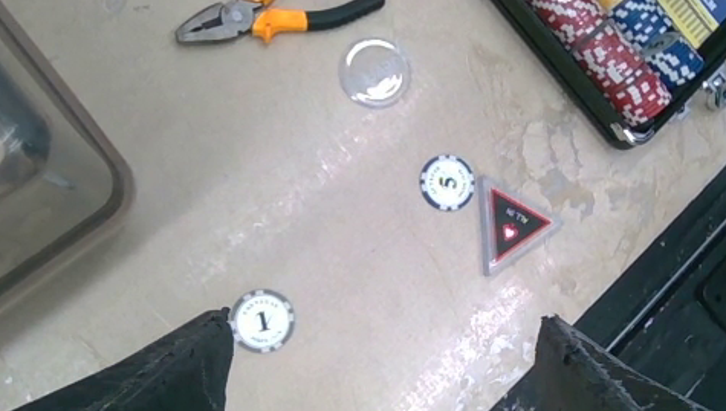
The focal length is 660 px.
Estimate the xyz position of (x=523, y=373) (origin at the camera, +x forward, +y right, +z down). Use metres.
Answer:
(0.460, 0.116, 0.121)

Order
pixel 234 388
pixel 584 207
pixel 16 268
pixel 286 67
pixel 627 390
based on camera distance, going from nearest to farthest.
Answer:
pixel 627 390
pixel 16 268
pixel 234 388
pixel 286 67
pixel 584 207

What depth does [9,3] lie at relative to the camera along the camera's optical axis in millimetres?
423

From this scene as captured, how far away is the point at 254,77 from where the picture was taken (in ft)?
1.473

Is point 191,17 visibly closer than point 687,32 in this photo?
Yes

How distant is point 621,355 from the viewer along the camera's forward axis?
0.476m

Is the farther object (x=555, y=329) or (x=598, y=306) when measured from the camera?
(x=598, y=306)

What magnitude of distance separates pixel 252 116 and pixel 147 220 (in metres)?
0.095

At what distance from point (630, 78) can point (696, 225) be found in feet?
0.458

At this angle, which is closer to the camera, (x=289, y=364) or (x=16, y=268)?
(x=16, y=268)

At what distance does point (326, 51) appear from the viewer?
1.514 ft

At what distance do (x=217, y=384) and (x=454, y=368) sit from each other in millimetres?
336

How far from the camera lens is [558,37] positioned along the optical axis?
0.470m

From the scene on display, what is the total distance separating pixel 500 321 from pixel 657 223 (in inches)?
6.13

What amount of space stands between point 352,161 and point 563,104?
17.3cm

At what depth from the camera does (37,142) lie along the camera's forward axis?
0.231m

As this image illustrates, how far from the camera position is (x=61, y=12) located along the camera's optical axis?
1.407 ft

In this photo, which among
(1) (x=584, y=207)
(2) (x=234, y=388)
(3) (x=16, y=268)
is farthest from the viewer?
(1) (x=584, y=207)

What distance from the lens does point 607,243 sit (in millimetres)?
488

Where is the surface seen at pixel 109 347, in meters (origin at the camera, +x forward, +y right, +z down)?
(0.408, -0.152, 0.086)

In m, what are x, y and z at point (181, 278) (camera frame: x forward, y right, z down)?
(0.422, -0.113, 0.046)

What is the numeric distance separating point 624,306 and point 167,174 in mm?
342

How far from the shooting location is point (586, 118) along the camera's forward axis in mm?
498
